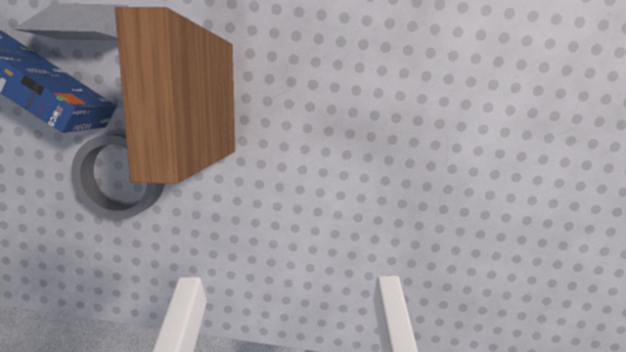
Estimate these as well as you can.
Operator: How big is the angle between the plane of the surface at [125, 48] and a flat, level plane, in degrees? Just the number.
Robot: 0
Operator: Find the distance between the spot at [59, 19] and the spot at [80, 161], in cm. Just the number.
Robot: 15
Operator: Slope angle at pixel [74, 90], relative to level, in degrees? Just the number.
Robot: 90
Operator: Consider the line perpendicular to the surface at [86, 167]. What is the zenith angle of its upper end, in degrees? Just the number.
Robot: 90
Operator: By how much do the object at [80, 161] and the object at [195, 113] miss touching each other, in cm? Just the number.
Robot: 5
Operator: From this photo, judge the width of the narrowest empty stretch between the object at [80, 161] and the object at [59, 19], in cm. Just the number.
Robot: 10
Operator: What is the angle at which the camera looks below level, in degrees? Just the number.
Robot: 78
